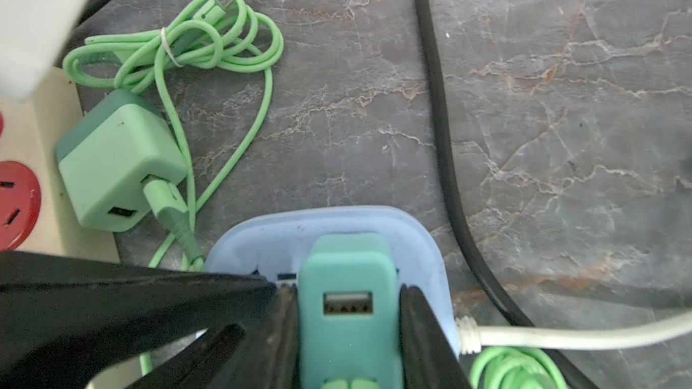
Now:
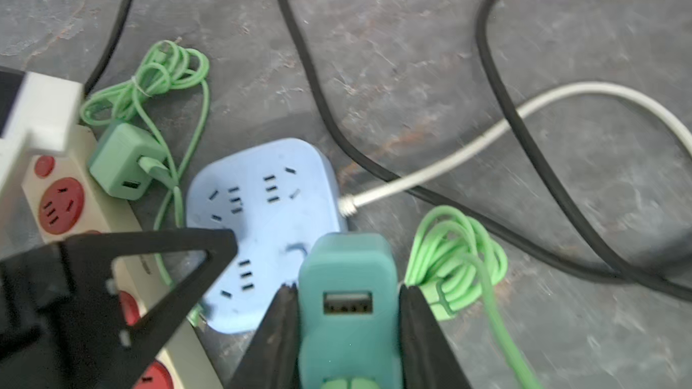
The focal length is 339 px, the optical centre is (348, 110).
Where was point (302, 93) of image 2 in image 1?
[419, 147]
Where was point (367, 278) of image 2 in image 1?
moved
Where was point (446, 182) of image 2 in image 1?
[617, 373]
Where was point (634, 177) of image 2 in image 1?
out of view
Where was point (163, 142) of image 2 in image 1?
[186, 149]
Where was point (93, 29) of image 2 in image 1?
out of view
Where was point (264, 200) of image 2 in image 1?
hidden
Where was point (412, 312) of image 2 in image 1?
on the gripper
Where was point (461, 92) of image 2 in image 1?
[669, 241]
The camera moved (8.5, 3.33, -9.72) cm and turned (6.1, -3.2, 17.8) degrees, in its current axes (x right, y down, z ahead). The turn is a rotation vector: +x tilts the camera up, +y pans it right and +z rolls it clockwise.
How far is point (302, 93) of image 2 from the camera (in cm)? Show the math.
Match in image 1: (419, 147)
Lens distortion: small
With the camera's turn undone = (419, 147) rotated by (-6.1, 3.2, -17.8) degrees = (454, 157)
Parallax in x = 454 - 302 = 152 px
Pixels from centre = 454 - 348 = 106 px
Depth = (focal length * move right - pixels from centre * move ahead) / parallax = (339 * 8.5 - 106 * (-9.72)) / 152 = (2881.5 - (-1030.32)) / 152 = 3911.82 / 152 = 25.7 cm
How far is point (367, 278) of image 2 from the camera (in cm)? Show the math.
Match in image 1: it moved, so can't triangulate
Depth: about 8.1 cm
